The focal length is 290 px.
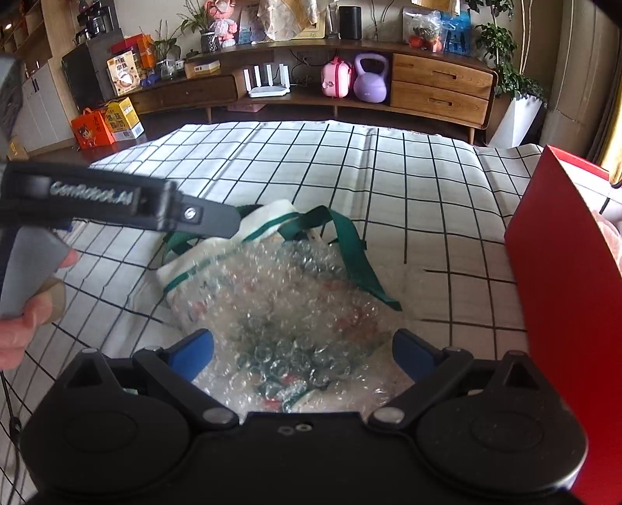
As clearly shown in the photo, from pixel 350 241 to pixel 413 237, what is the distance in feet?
0.278

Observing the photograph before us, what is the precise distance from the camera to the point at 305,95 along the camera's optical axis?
4.659 ft

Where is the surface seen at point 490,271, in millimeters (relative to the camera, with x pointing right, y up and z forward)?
(162, -6, 217)

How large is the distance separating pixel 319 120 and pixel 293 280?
5.102 ft

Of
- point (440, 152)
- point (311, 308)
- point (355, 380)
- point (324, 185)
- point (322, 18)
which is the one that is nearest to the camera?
point (355, 380)

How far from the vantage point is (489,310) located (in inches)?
7.64

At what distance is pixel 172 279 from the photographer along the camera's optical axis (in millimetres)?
213

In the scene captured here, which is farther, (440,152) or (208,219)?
(440,152)

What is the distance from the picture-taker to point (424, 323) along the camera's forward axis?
19.5 cm

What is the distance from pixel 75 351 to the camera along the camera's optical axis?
0.191 m

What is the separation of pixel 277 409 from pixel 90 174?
14.1 centimetres

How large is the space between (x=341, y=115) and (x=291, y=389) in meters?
1.667

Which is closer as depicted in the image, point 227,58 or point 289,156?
point 289,156

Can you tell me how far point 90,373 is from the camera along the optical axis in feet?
0.218

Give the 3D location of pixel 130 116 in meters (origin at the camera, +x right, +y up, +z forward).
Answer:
(-1.235, 1.045, 1.570)

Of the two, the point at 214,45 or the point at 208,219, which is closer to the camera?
the point at 208,219

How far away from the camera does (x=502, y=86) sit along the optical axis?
0.932 metres

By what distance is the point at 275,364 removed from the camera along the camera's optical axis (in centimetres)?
15.0

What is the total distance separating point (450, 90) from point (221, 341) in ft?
4.830

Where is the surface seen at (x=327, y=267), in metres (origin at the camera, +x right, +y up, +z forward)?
(0.014, -0.002, 0.190)

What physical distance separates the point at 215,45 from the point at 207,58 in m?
0.134

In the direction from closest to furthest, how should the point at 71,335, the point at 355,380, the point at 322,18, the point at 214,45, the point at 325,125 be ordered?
the point at 355,380 < the point at 71,335 < the point at 325,125 < the point at 322,18 < the point at 214,45

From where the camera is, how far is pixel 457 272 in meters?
0.220
